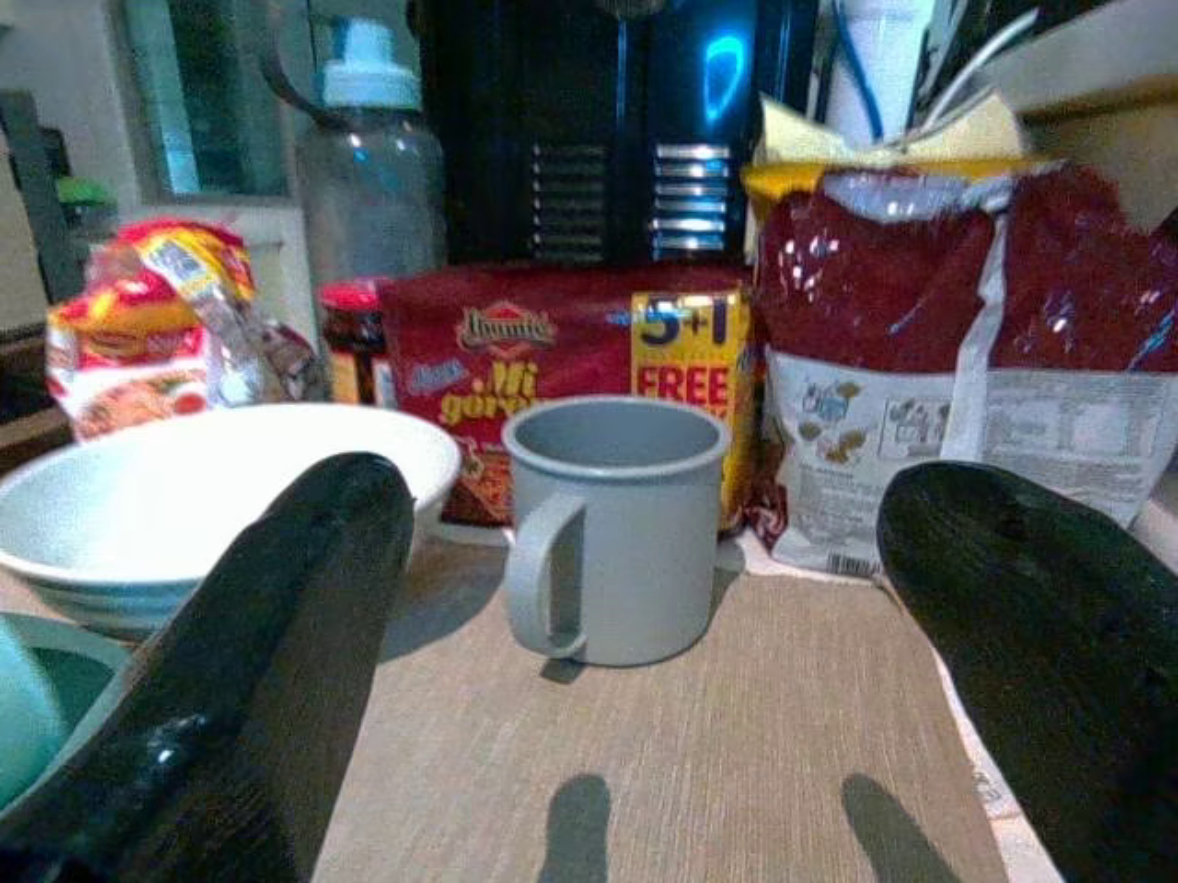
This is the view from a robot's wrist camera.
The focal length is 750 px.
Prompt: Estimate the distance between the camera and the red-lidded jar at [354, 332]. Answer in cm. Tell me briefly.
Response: Depth: 41.5 centimetres.

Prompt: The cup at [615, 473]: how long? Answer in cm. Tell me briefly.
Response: I make the cup at [615, 473] about 10.6 centimetres.

